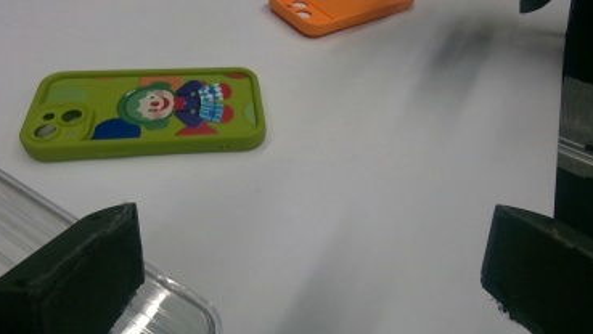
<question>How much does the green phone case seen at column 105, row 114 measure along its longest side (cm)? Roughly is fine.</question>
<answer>15 cm</answer>
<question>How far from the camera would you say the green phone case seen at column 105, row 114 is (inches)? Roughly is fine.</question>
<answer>9 in</answer>
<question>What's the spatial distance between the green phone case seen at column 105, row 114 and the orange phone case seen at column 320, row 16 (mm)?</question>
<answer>231 mm</answer>
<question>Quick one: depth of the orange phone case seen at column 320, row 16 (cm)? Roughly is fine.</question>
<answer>34 cm</answer>
